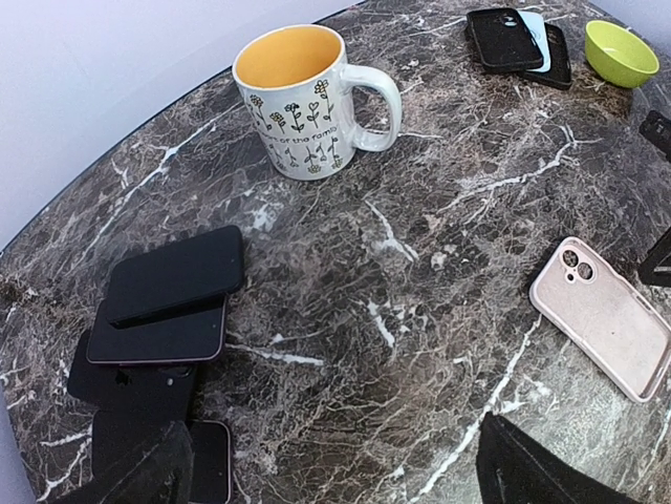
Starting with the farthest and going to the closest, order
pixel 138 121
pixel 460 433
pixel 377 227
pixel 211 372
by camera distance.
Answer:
pixel 138 121 → pixel 377 227 → pixel 211 372 → pixel 460 433

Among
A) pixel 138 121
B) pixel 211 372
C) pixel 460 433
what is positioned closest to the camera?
pixel 460 433

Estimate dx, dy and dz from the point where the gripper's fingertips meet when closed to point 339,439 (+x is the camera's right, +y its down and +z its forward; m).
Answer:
(0.007, 0.083, 0.148)

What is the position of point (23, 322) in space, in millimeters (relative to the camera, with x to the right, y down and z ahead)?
(-374, 86, 328)

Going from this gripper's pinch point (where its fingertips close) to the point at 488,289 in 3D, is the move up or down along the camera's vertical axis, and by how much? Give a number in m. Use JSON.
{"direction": "up", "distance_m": 0.025}

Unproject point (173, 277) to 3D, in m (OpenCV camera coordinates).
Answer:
(-0.135, 0.022, 0.299)

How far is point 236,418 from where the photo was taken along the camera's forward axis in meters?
0.257

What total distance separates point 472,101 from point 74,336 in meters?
0.498

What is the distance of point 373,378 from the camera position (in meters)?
0.256

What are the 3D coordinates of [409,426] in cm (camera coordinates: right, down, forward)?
(6.0, 12.6, 23.7)

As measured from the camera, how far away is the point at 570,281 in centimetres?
25.3

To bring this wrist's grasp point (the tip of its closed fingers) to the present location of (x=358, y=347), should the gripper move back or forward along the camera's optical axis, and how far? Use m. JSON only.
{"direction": "forward", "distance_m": 0.175}

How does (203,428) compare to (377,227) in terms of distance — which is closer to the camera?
(203,428)

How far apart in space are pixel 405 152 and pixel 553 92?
21.6cm

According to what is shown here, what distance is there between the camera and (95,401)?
10.39 inches

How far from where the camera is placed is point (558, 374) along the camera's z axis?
9.05 inches

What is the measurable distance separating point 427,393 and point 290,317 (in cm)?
12.2

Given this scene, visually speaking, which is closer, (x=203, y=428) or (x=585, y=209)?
(x=203, y=428)

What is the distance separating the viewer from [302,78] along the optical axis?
0.294 meters

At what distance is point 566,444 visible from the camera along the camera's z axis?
0.676 ft

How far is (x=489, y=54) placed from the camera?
356mm

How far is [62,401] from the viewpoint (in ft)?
0.923

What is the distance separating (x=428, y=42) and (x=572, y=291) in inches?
13.74

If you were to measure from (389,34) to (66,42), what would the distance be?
41.2cm

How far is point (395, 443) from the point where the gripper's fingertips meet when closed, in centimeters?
17.1

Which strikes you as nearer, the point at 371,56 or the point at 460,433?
the point at 460,433

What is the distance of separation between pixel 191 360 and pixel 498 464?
24.0cm
